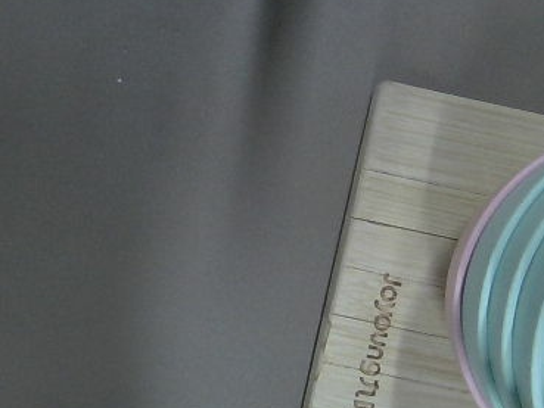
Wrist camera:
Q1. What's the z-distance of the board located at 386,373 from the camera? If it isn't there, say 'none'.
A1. 31.4 cm

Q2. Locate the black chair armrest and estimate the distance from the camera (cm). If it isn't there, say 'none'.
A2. none

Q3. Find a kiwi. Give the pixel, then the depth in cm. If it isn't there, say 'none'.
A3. none

